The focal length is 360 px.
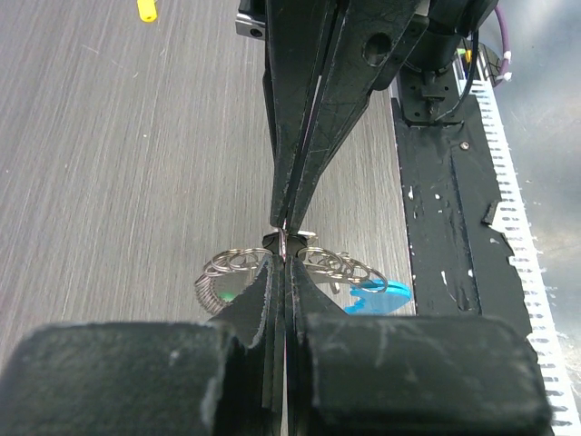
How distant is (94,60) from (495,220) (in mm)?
514

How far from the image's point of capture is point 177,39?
0.468m

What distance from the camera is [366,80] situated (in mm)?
116

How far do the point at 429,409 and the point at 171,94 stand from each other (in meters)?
0.464

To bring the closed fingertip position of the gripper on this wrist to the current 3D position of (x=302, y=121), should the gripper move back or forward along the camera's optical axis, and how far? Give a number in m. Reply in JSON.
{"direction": "back", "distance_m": 0.023}

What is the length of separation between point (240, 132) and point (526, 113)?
0.341 m

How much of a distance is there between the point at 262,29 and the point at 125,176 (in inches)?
11.11

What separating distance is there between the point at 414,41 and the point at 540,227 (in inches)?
12.59

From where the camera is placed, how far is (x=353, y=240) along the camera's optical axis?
360 mm

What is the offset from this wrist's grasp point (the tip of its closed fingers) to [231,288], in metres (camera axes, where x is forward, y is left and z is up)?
(0.040, 0.029, -0.018)

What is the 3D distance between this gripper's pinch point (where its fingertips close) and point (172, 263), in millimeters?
231

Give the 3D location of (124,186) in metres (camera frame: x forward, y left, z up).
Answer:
(0.382, 0.179, 0.036)

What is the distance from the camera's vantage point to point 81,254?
35.1 centimetres

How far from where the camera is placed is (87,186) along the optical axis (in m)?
0.381

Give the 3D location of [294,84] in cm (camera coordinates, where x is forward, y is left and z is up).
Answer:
(11.9, -0.1, 4.5)

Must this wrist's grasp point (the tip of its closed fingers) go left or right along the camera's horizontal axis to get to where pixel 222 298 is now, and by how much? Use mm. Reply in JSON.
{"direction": "left", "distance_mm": 34}

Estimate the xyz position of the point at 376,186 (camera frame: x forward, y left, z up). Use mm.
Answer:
(384, -91, 36)

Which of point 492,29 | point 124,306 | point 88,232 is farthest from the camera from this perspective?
point 492,29

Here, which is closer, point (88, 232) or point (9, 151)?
point (88, 232)

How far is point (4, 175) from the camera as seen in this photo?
0.386 m

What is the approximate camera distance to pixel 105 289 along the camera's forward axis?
338 mm

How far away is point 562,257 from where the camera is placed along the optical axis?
352mm

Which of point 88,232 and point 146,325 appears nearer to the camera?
point 146,325

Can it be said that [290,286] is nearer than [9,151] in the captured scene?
Yes

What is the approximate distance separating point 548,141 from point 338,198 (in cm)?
25.8

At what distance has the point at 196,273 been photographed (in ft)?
1.131

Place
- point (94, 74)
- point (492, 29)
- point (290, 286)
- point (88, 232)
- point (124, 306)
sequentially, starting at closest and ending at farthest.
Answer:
point (290, 286)
point (124, 306)
point (88, 232)
point (94, 74)
point (492, 29)
